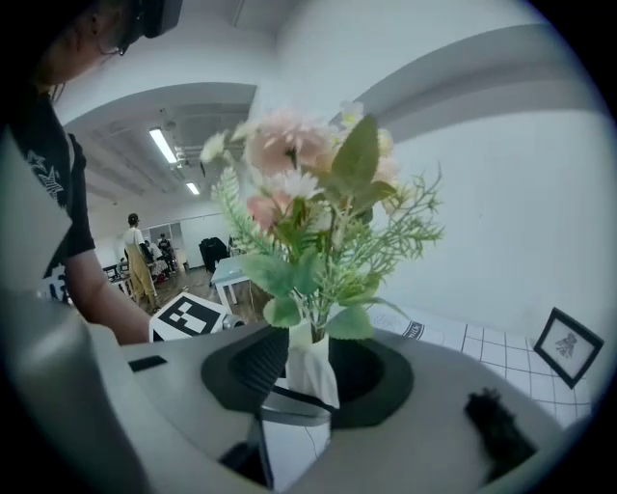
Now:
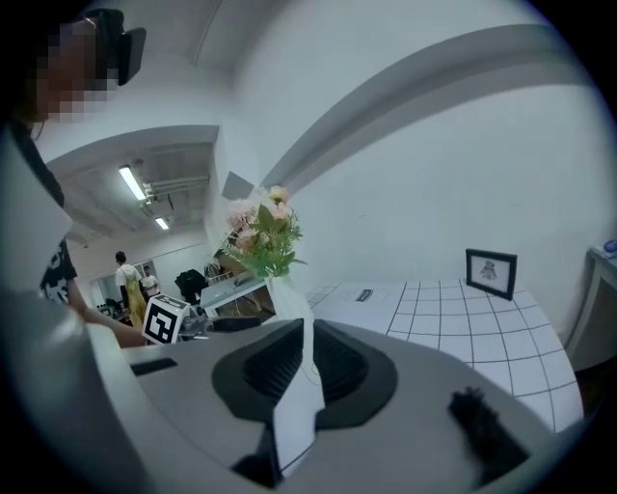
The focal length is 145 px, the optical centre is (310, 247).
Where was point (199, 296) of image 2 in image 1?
[217, 265]
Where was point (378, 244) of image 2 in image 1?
[440, 261]
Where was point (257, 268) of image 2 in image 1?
moved
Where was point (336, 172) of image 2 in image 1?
[402, 151]
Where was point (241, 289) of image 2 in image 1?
hidden
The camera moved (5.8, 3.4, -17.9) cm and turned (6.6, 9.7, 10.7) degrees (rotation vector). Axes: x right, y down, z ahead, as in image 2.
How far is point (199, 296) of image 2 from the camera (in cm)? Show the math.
Match in image 1: (217, 265)
Lens distortion: too large to triangulate
Depth by eye ~ 255.4 cm
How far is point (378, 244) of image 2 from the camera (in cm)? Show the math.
Match in image 1: (440, 261)
Lens distortion: too large to triangulate
Depth by eye ~ 63.9 cm
